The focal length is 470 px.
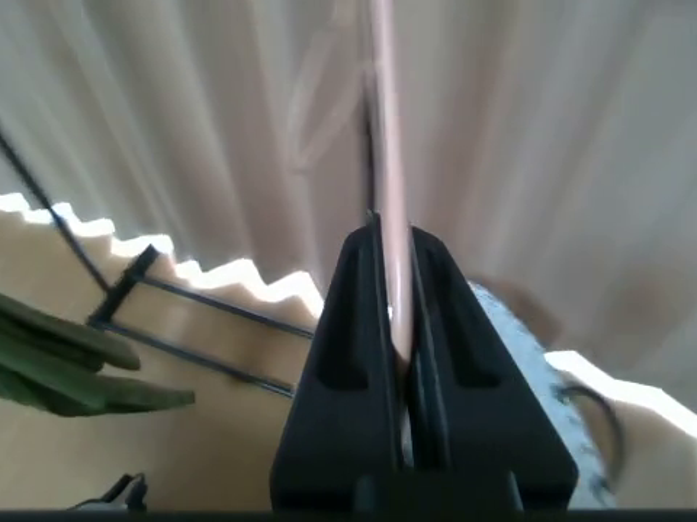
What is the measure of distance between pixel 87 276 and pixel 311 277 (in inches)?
24.45

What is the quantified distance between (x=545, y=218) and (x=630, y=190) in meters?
0.154

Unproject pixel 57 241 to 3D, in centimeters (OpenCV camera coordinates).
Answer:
(-84.3, -5.7, 136.2)

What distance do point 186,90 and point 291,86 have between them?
19.8 cm

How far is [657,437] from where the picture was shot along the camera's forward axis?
3.554ft

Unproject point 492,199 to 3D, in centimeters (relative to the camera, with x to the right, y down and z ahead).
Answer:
(27.7, -11.9, 89.5)

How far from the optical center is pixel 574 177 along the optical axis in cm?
80.4

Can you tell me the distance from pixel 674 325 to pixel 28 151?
1541 millimetres

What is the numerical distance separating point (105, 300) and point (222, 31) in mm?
854

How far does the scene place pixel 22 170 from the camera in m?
1.130

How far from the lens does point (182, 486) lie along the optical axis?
999mm

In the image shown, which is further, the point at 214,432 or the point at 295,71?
the point at 214,432

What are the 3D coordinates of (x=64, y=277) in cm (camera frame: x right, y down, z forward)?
(-78.1, 4.6, 129.6)

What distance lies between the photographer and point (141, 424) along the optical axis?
1.076 metres

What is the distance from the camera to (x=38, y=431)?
3.525 ft

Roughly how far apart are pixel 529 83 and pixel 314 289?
737mm

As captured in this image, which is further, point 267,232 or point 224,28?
point 267,232

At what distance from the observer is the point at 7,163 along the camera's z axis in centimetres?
116.6

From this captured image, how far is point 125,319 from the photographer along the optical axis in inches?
47.74

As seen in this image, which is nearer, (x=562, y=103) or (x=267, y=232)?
(x=562, y=103)

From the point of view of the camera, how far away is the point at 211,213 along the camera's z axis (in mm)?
1132
